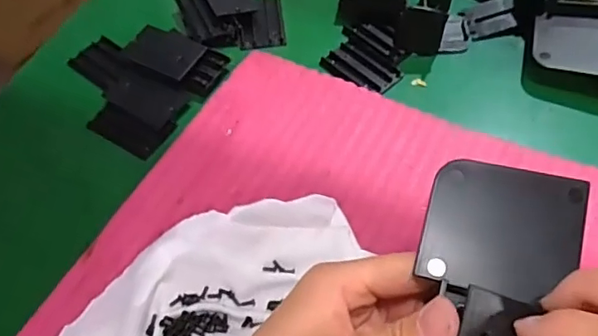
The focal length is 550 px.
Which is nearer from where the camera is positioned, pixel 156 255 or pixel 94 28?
pixel 156 255

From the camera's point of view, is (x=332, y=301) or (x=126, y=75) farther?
(x=126, y=75)

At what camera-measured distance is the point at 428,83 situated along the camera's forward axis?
40.4 cm

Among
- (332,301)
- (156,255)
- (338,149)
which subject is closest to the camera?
(332,301)

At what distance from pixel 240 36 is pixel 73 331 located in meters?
0.24

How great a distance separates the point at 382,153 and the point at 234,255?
0.395ft

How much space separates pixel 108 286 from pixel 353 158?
0.556 ft

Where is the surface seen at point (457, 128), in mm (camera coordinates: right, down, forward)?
(110, -27, 374)

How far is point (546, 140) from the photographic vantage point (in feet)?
1.21

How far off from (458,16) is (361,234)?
8.31 inches

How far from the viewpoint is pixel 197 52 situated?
420 mm

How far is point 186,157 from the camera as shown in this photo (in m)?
0.38

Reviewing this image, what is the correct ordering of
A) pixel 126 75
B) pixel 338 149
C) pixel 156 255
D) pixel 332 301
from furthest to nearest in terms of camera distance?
pixel 126 75
pixel 338 149
pixel 156 255
pixel 332 301

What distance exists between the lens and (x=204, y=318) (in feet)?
1.01

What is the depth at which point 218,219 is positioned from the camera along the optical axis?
0.33m

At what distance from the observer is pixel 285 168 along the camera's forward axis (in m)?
0.37

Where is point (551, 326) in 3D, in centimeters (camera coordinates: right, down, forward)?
(8.9, 5.6, 18.5)

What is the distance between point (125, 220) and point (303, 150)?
12.1 cm

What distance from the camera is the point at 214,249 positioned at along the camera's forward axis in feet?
1.07

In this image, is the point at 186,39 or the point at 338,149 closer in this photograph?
the point at 338,149

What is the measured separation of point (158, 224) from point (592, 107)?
1.014ft

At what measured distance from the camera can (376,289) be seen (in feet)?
0.78

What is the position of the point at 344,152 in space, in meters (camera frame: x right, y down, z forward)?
(0.031, -0.010, 0.371)
